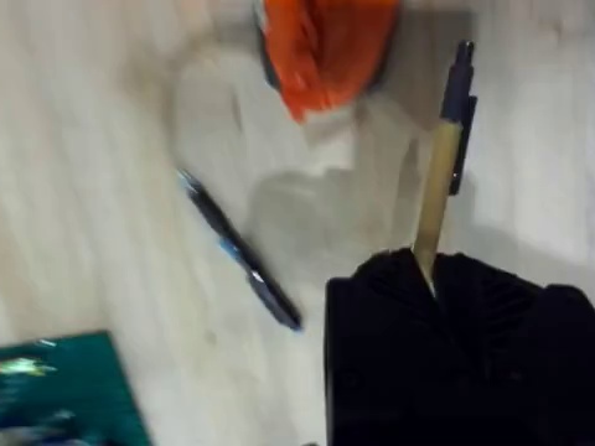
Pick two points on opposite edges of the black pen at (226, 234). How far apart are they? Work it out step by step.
True span ≈ 15.0 cm
Edge pixels: (177, 170), (299, 331)
Span in the image = sqrt((299 - 177)^2 + (331 - 170)^2) = 202 px
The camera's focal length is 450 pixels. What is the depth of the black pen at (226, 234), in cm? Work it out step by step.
Distance = focal length * true span / span in the image = 450 * 15.0 / 202 = 33.4 cm
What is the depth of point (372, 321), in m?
0.149
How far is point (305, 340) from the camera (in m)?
0.355
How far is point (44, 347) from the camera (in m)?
0.379
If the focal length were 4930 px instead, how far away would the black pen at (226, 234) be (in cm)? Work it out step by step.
Distance = focal length * true span / span in the image = 4930 * 15.0 / 202 = 366.1 cm
